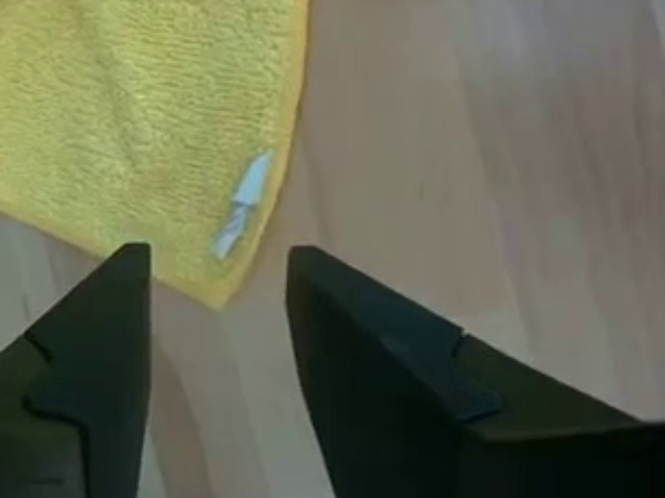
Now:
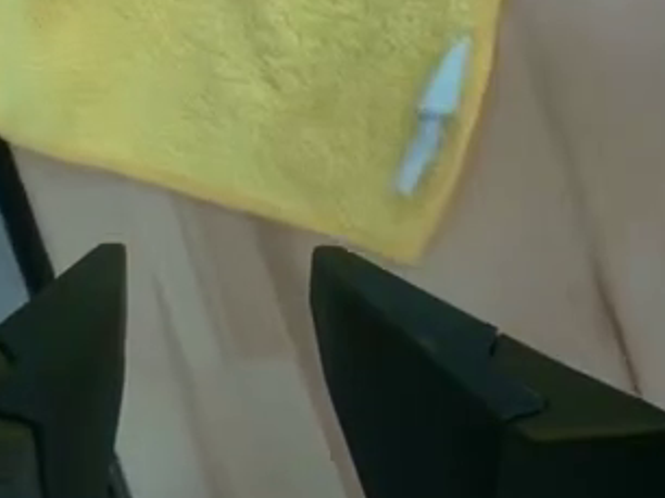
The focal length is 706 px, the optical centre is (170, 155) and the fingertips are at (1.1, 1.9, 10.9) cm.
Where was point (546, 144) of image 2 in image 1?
[315, 235]
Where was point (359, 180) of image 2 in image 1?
[188, 244]
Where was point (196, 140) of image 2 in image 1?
[68, 196]
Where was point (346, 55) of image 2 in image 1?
[187, 150]
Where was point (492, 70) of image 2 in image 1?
[284, 178]
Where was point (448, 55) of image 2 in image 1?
[256, 161]
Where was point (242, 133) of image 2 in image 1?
[104, 196]
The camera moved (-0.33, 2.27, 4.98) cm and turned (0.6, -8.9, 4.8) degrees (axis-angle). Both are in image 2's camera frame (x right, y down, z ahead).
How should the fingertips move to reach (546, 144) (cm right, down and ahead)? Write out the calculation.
Match in image 1: (315, 235)
Lens distortion: small
Without the rotation = (315, 235) rotated by (-0.6, 8.9, -4.8) degrees = (441, 229)
Parallax in x = 441 - 546 = -105 px
Pixels from centre = 441 - 170 = 271 px
Depth = (focal length · move right - pixels from centre · move ahead) / parallax = (706 · (-0.33) - 271 · 4.98) / (-105) = (-232.98 - 1349.58) / (-105) = -1582.56 / (-105) = 15.1 cm
Right of the camera = (x - centre x) · depth / focal length = (546 - 170) · 15.1 / 706 = 8.0 cm
Down from the camera = (y - centre y) · depth / focal length = (144 - 155) · 15.1 / 706 = -0.2 cm
Offset = (right, down, depth) - fingertips = (8.0, -0.2, 15.1) - (1.1, 1.9, 10.9) = (6.9, -2.1, 4.2) cm
Between the fingers? no
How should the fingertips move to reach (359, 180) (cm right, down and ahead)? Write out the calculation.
Match in image 1: (188, 244)
Lens distortion: small
Without the rotation = (188, 244) rotated by (-0.6, 8.9, -4.8) degrees = (307, 247)
Parallax in y = 247 - 180 = 67 px
Pixels from centre = 247 - 155 = 92 px
Depth = (focal length · move down - pixels from centre · move ahead) / parallax = (706 · 2.27 - 92 · 4.98) / 67 = (1602.62 - 458.16) / 67 = 1144.46 / 67 = 17.1 cm
Right of the camera = (x - centre x) · depth / focal length = (359 - 170) · 17.1 / 706 = 4.6 cm
Down from the camera = (y - centre y) · depth / focal length = (180 - 155) · 17.1 / 706 = 0.6 cm
Offset = (right, down, depth) - fingertips = (4.6, 0.6, 17.1) - (1.1, 1.9, 10.9) = (3.5, -1.3, 6.2) cm
Between the fingers? no
